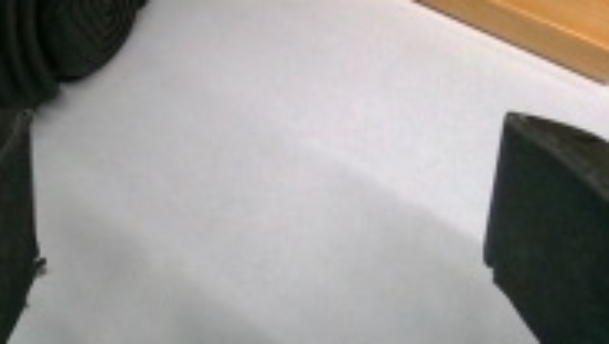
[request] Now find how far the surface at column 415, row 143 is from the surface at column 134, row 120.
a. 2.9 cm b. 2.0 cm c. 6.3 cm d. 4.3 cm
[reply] c
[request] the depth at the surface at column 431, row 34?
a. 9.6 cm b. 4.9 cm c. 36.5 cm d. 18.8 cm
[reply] d
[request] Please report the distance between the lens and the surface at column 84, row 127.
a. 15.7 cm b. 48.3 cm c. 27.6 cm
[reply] a
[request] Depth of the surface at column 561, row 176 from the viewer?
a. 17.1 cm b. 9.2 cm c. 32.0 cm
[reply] b
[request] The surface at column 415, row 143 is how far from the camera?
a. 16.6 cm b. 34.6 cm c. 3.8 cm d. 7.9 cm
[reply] a
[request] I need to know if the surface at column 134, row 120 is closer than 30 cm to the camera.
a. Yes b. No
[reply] a
